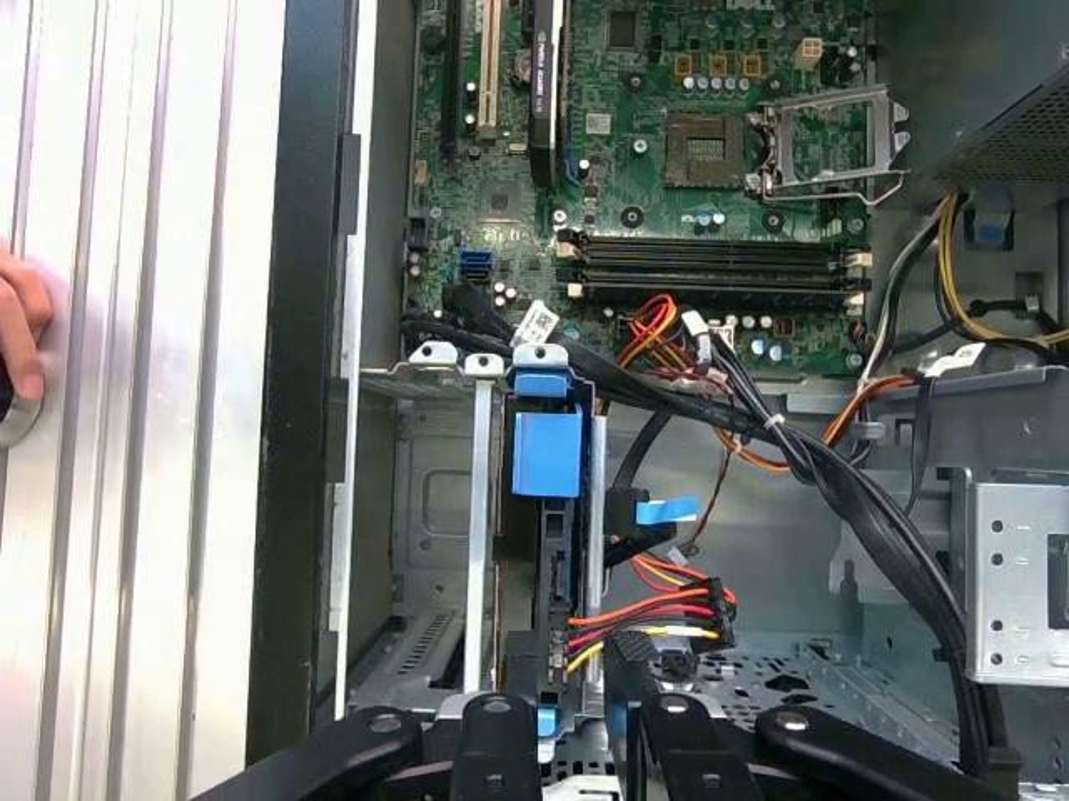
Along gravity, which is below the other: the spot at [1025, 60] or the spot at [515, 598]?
spot at [1025, 60]
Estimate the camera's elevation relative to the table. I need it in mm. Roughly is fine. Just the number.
367
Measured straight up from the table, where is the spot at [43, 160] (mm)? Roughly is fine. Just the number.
0
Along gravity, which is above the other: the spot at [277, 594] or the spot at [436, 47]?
spot at [277, 594]
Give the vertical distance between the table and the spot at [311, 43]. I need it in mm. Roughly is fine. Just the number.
174
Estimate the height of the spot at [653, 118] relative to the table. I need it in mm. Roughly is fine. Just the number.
16
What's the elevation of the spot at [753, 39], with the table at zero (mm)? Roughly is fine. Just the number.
16
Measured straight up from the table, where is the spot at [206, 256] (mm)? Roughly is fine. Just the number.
0
